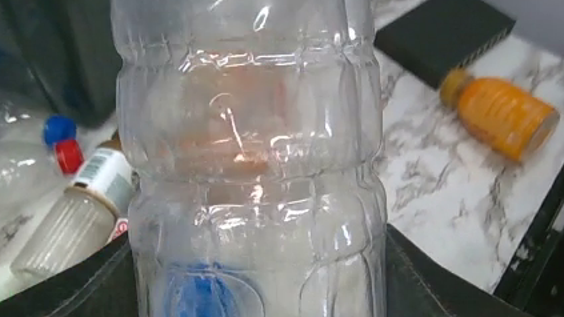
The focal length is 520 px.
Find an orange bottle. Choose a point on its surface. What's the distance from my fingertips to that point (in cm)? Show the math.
Where the fingertips would meet: at (267, 234), depth ~ 14.9 cm
Orange bottle: at (514, 121), depth ~ 51.8 cm
Ahead = object depth - fingertip depth = 51.8 - 14.9 = 36.9 cm
Right of the fingertips ~ 22.8 cm
Down from the fingertips ~ -6.5 cm
Distance = sqrt(ahead**2 + right**2 + down**2) = sqrt(36.9**2 + 22.8**2 + (-6.5)**2) = 43.9 cm
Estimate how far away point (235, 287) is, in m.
0.102
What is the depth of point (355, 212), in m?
0.112
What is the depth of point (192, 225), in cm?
10.4
